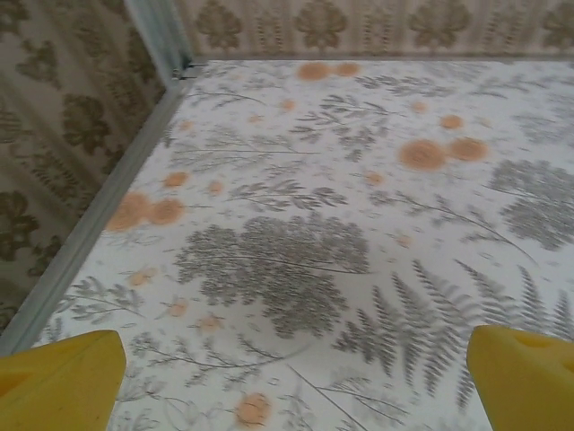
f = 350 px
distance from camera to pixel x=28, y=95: 0.328 m
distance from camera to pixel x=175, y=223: 0.314 m
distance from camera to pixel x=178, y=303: 0.267 m
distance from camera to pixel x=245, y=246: 0.290 m
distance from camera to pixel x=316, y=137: 0.354 m
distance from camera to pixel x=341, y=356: 0.229 m
